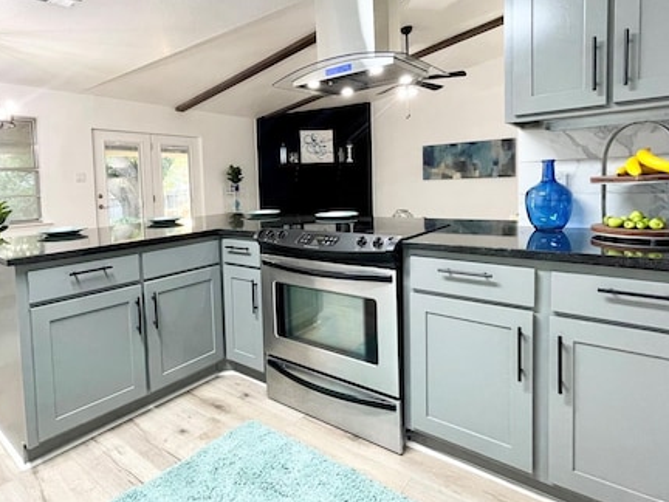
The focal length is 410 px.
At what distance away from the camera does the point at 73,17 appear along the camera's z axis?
109 inches

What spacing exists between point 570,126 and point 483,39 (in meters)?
3.77

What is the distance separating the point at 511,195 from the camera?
591 cm

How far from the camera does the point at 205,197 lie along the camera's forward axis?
6324mm

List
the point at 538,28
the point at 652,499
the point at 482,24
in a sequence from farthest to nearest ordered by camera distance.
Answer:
the point at 482,24 > the point at 538,28 > the point at 652,499

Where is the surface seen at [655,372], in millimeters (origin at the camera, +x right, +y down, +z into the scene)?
(953, 352, 1412)

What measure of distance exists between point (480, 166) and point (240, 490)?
5.39 metres

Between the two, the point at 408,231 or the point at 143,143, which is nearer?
the point at 408,231

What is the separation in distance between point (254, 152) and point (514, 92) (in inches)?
229

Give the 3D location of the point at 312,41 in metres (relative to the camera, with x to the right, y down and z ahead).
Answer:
(-0.26, -2.33, 4.29)

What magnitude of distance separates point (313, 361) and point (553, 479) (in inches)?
40.4

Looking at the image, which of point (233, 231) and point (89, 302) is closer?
point (89, 302)

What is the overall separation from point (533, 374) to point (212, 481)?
1.29m

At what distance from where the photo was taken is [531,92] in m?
1.85

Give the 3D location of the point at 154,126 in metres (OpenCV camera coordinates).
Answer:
(-2.64, -1.82, 5.51)

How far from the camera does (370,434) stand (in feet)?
6.55

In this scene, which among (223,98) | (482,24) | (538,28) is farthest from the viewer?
(223,98)

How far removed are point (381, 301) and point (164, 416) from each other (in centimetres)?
130

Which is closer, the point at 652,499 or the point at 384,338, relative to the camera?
the point at 652,499

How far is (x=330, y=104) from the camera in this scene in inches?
279

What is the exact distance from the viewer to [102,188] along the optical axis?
16.6 ft

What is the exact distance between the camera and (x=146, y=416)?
7.03ft

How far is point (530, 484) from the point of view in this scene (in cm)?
175
